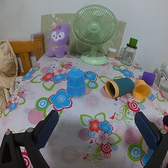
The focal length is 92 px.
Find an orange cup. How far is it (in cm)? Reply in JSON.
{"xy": [141, 90], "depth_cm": 34.1}
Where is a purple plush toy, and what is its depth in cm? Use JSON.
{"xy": [58, 40], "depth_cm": 47.5}
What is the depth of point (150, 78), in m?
0.415
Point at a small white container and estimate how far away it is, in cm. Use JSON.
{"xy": [111, 53], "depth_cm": 58.9}
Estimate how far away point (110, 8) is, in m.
0.450
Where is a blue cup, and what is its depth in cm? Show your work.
Pixel: (76, 83)
Edges: (76, 68), (76, 97)
Apparent size = 97 - 68 = 29 px
True size ≈ 9.4 cm
Distance from the camera = focal length · true size / apparent size = 92 · 9.4 / 29 = 29.8 cm
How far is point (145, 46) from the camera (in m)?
0.643
